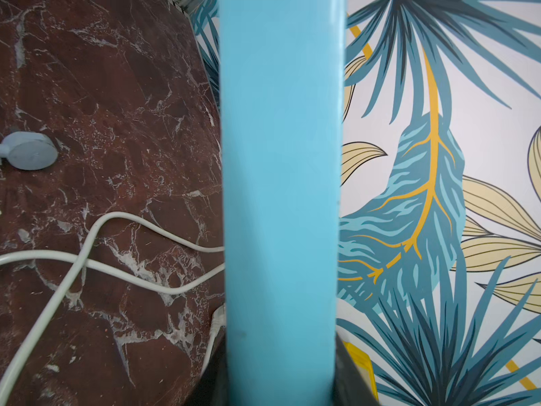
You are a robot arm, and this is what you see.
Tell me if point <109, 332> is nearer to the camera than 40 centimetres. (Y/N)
Y

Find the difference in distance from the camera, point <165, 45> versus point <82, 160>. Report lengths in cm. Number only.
21

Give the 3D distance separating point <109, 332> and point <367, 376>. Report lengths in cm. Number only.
30

